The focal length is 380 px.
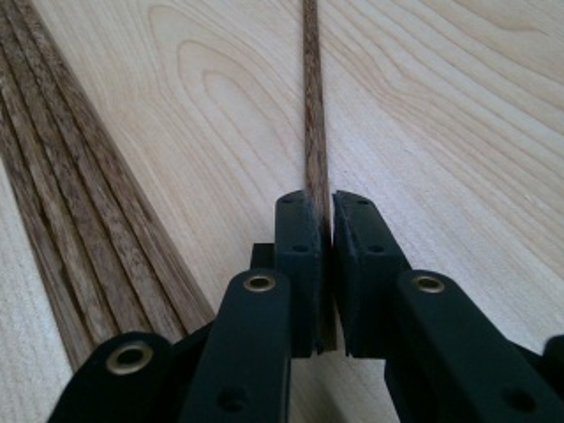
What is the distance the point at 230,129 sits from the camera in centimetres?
13.5

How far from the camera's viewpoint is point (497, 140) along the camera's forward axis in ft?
0.429

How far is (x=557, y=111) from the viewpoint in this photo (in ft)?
0.447

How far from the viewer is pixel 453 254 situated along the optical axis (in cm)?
11.1

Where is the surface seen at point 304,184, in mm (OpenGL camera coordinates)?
(7, 9, -123)

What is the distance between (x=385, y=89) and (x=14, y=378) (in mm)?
146

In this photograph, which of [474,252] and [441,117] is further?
[441,117]

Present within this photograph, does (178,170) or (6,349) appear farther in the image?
(178,170)

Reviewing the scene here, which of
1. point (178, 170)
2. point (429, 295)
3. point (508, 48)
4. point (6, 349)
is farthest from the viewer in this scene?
point (508, 48)

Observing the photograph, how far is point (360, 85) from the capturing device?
14.4 centimetres

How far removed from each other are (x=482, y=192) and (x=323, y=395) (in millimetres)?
79

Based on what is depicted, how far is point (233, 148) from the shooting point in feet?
0.431

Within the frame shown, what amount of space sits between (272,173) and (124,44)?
9.0 cm

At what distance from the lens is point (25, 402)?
0.311 feet

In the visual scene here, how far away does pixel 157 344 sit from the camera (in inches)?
2.39

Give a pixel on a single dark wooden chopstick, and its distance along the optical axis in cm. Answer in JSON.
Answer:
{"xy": [311, 113], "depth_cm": 13.8}

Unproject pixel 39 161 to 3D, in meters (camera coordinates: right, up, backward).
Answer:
(-0.081, 0.017, -0.129)
